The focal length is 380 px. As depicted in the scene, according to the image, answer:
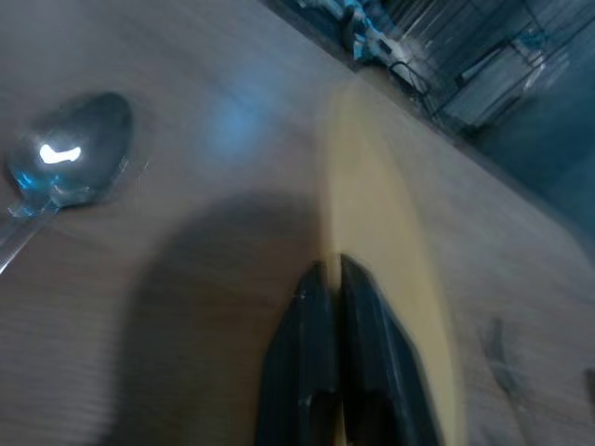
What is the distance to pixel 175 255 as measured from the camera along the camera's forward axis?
157 millimetres

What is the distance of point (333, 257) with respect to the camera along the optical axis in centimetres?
10.0

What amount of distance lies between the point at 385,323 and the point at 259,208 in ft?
0.45

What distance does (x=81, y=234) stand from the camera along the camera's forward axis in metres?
0.14

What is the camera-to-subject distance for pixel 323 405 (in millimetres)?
66

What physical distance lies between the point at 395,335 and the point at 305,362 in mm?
20

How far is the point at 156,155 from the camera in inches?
7.24

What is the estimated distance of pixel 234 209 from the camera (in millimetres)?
195

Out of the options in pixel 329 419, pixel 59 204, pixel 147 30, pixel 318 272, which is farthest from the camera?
pixel 147 30

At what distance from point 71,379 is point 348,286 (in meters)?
0.09

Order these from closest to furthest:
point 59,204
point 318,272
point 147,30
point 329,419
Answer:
point 329,419 → point 318,272 → point 59,204 → point 147,30

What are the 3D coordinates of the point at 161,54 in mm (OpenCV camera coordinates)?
(-90, -111, 246)

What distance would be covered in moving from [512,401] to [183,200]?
0.815 feet

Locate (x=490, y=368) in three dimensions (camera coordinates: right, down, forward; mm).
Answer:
(128, 97, 249)

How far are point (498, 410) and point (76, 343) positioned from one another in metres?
0.24

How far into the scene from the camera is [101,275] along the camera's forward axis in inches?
5.25

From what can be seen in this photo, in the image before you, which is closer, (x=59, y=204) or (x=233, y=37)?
(x=59, y=204)

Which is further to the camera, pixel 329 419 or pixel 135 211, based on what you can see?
pixel 135 211

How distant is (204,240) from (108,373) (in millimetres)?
68

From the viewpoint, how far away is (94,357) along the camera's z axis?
118 millimetres

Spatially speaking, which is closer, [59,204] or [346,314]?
[346,314]

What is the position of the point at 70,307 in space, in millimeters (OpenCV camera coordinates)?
(-74, 27, 122)

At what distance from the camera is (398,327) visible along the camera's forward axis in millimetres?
79
